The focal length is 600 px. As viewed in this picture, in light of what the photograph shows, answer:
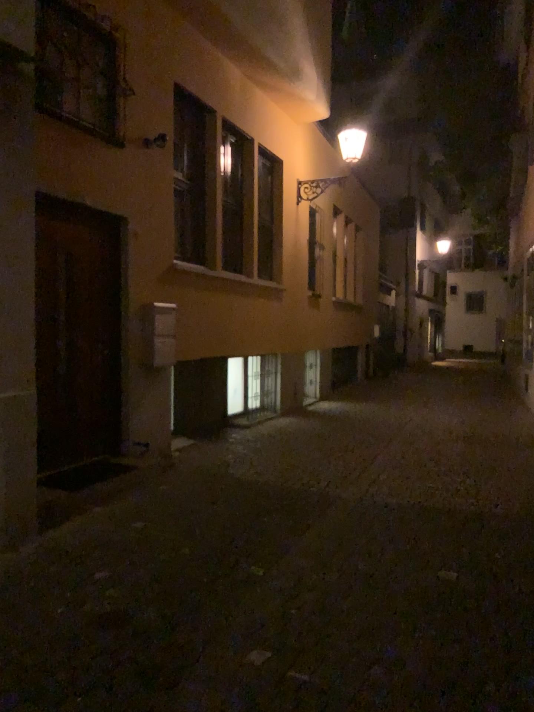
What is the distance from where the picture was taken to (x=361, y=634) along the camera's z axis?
2.95 metres

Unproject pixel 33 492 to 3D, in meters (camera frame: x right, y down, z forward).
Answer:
(-1.55, 0.96, 3.98)

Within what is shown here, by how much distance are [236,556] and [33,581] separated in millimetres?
1236

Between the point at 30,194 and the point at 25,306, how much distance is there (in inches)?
28.7

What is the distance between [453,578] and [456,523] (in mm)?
1036

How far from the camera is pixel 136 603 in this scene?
3.20m

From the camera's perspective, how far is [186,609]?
3.18m

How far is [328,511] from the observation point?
4.82 meters

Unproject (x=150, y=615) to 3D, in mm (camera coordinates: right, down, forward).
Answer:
(-600, 1382, 3094)

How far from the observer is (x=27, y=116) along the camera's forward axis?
3.72 m

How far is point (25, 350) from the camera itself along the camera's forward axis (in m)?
3.94

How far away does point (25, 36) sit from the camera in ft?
12.7

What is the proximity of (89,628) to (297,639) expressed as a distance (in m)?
1.02

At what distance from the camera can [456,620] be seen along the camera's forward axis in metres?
3.08

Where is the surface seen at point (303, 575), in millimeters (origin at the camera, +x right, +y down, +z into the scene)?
(227, 1383, 3627)

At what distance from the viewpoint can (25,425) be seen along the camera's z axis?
153 inches
